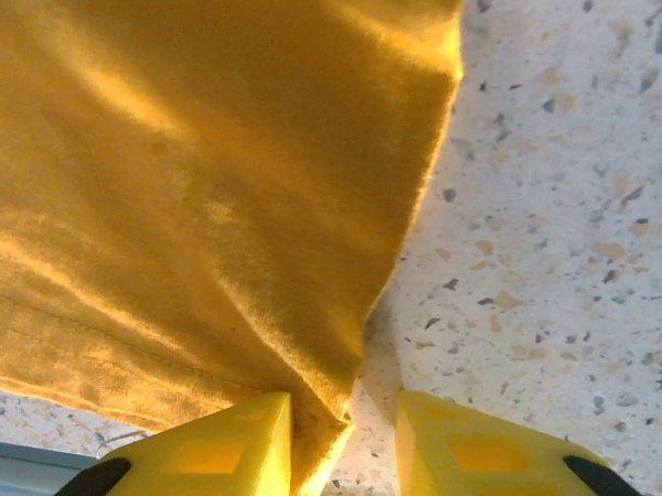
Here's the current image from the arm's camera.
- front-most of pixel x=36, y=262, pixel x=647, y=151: Pixel x=647, y=151
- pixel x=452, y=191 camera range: 7.3 cm
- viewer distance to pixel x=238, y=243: 8.0 cm
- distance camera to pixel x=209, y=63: 7.0 cm
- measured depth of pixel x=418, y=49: 6.5 cm
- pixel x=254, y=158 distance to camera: 7.5 cm
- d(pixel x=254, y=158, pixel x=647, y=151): 6.3 cm
